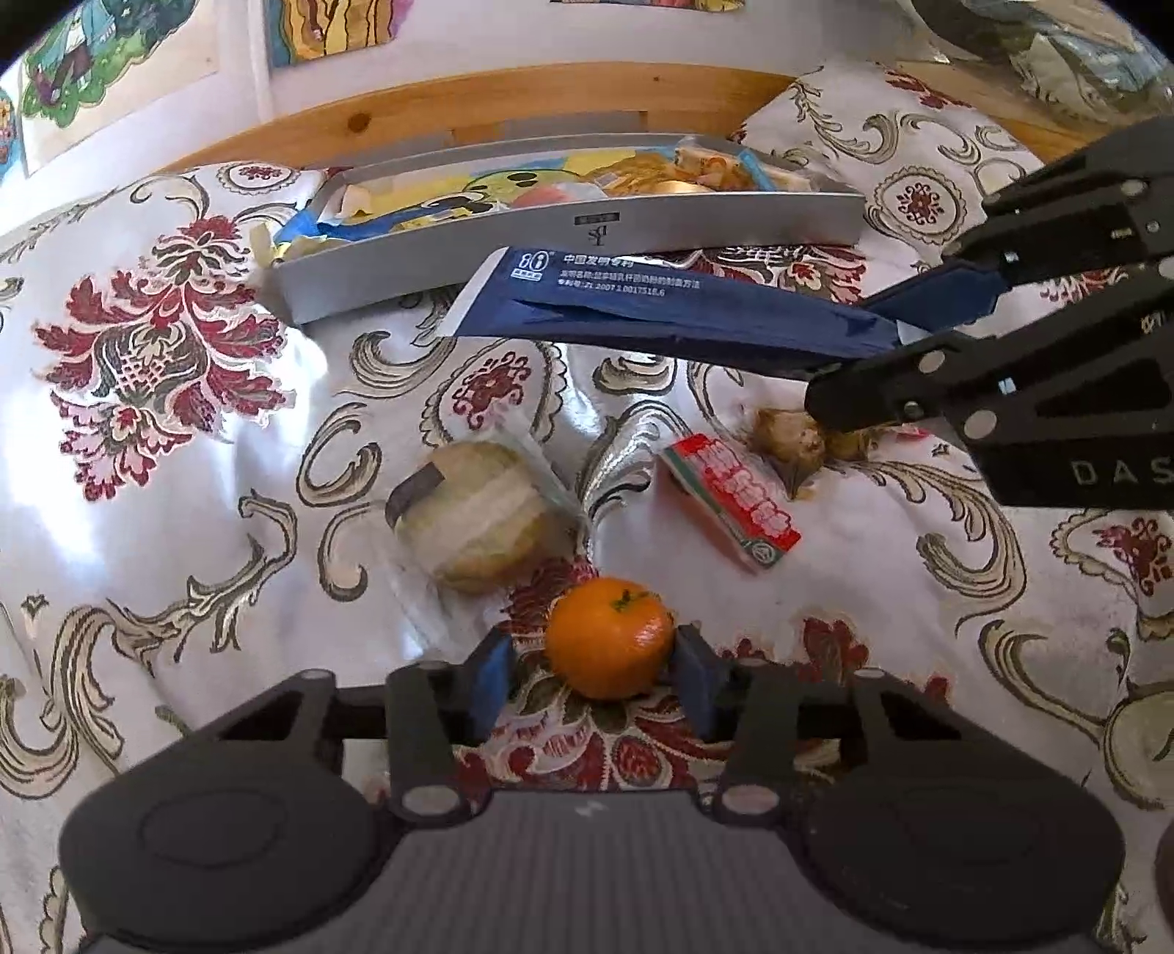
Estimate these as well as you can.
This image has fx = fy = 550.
The mandarin at (610, 637) has a depth from the camera of 14.0cm.
Between the brownish snack at (800, 441) and the round wrapped pastry at (476, 518), the one lying at greater depth is the brownish snack.
The estimated depth of the bed at (183, 456) from the camera is 17.8cm.
At its longest, the red-and-white candy pack at (734, 500) measures roughly 5.9cm.
